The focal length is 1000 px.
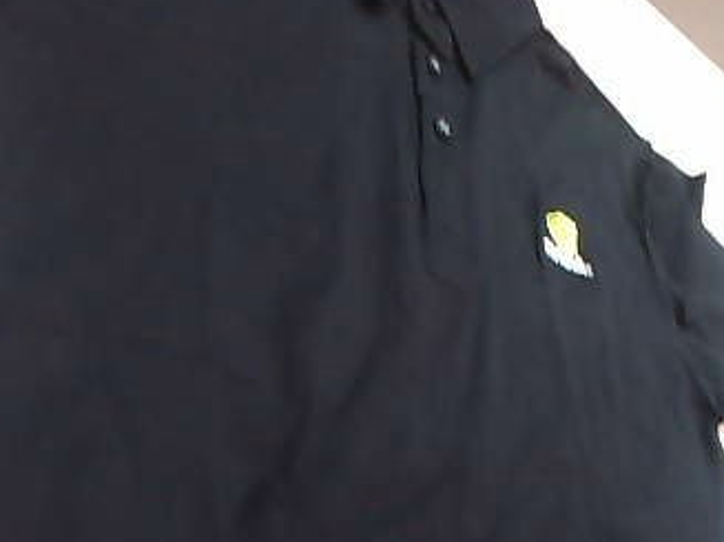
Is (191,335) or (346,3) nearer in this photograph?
(191,335)

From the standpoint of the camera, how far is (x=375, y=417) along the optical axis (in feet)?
1.326

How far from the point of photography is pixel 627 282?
24.10 inches

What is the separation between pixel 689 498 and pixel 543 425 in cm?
13.4

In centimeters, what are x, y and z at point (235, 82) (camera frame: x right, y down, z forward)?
(-5.2, -7.9, 43.8)

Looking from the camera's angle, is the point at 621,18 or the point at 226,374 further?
the point at 621,18

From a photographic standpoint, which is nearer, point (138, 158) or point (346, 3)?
point (138, 158)

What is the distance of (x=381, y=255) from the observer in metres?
0.454

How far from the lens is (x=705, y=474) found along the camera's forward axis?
578 mm

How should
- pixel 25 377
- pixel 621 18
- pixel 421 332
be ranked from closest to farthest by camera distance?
pixel 25 377, pixel 421 332, pixel 621 18

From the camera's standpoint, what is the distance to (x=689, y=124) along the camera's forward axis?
2.643ft

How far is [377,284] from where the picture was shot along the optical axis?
17.38 inches

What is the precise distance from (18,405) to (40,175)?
0.083 meters

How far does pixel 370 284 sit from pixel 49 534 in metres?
0.182

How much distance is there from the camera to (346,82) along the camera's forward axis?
496 millimetres

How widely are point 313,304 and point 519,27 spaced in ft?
0.980

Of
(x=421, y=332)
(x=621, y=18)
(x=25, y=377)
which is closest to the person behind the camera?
(x=25, y=377)

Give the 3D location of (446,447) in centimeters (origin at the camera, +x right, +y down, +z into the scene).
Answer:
(3.6, 7.6, 42.5)

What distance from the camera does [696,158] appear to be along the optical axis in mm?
783

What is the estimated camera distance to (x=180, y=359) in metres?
0.354

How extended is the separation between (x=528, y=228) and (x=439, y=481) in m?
0.190

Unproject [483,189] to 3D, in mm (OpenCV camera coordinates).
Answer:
(65, -44, 537)

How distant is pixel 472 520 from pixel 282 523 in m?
0.101
